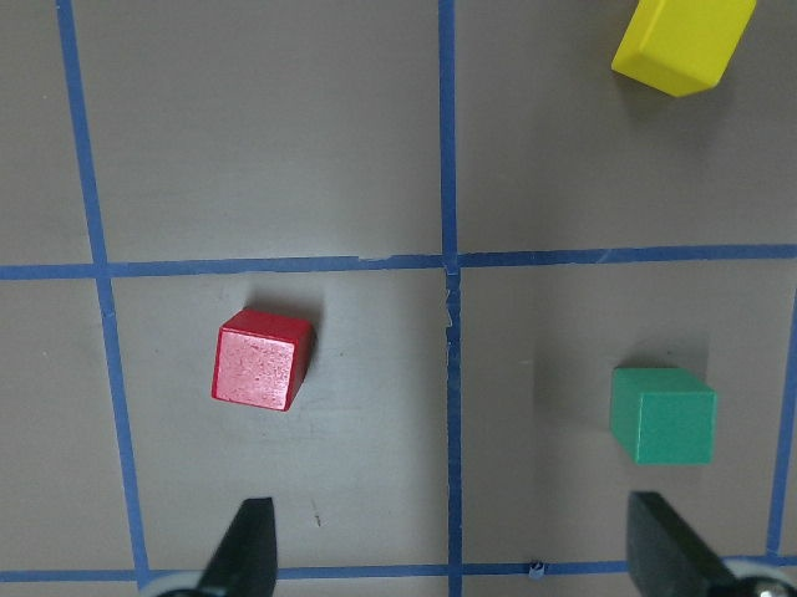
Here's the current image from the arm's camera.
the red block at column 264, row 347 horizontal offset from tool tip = Left: 9.8 centimeters.
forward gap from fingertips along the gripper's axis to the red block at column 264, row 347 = 19.5 centimeters.
